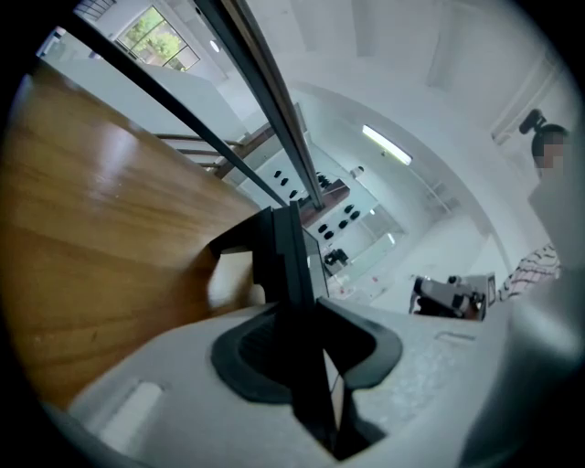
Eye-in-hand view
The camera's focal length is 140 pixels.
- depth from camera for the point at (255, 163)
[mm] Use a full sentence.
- The point at (255, 163) appears at a camera distance of 3360mm.
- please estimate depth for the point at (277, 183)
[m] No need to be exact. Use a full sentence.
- The point at (277, 183) lies at roughly 3.75m from the camera.
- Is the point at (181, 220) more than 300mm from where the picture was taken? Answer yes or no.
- No.
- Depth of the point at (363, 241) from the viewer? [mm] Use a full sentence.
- The point at (363, 241) sits 3469mm from the camera.
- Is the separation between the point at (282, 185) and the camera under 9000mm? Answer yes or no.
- Yes.
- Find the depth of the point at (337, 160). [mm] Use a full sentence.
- The point at (337, 160) appears at a camera distance of 3332mm.
